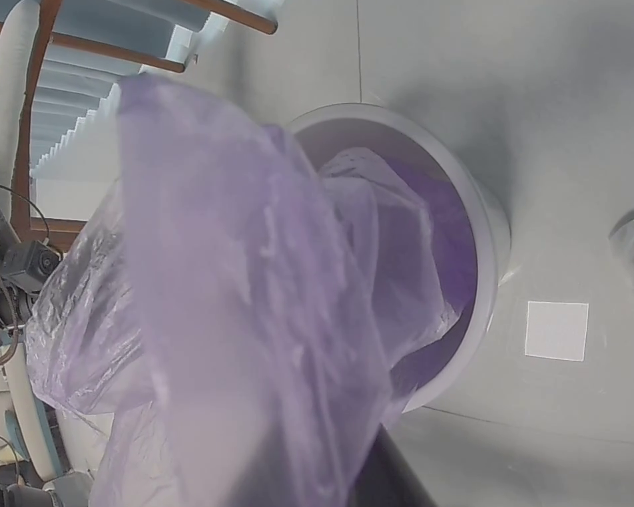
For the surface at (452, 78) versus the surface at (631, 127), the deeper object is the surface at (452, 78).
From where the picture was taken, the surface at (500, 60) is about 13.8 inches away.
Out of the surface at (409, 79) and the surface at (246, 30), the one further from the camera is the surface at (246, 30).
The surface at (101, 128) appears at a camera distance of 46.6 inches.
